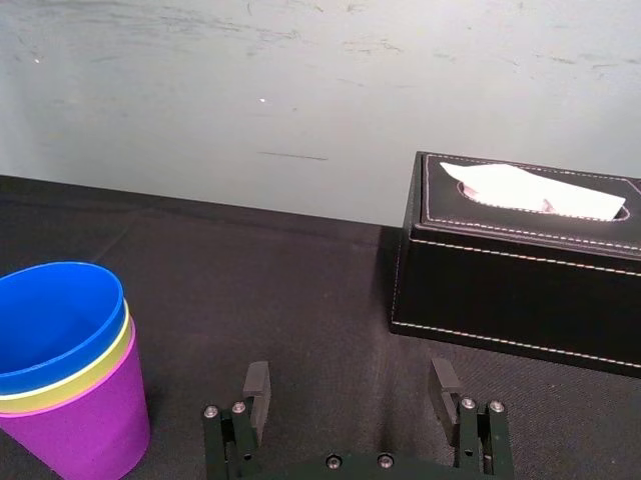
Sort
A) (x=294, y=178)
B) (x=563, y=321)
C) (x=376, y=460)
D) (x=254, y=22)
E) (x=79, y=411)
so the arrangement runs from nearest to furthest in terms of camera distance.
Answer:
(x=376, y=460) → (x=79, y=411) → (x=563, y=321) → (x=254, y=22) → (x=294, y=178)

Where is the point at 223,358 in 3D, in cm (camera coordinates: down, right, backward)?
(7.7, -6.9, -26.9)

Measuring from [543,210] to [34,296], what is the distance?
0.30 m

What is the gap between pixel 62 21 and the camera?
62.2 centimetres

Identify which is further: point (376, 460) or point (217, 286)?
point (217, 286)

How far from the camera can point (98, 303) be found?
0.613 feet

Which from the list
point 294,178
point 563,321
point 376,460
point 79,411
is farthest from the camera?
point 294,178

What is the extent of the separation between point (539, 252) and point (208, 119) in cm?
58.2

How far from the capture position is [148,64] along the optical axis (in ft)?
2.07

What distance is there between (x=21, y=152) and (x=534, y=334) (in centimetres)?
94.2

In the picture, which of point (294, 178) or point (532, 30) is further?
point (294, 178)

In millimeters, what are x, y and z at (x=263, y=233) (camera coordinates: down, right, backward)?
(-13, -60, -395)

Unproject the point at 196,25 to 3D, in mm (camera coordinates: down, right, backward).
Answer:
(-331, -191, -585)

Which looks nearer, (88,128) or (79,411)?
(79,411)

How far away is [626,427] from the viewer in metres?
0.24

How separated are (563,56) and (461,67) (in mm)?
128

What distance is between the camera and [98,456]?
17.9cm

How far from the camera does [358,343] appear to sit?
0.29 m

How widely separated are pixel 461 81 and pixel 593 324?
16.33 inches

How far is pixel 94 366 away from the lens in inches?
5.93

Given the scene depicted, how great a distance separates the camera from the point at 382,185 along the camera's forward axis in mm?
669

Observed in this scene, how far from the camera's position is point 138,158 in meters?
0.74

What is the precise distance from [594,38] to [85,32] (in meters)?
0.74
